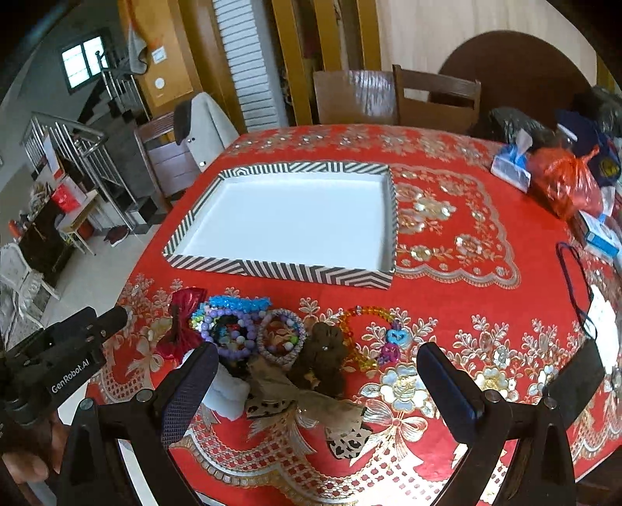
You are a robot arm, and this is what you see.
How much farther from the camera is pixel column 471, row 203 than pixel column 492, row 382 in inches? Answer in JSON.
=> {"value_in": 6.1}
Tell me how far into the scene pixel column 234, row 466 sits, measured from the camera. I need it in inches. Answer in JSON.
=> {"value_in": 6.9}
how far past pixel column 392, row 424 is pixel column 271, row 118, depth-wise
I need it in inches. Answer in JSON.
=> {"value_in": 32.2}
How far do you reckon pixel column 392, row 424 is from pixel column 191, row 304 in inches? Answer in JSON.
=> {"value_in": 10.4}
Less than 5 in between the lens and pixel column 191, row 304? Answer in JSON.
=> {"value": false}
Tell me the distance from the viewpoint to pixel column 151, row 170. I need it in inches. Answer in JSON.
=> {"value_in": 33.2}
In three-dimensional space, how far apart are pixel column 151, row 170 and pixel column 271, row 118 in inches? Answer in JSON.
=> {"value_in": 25.1}
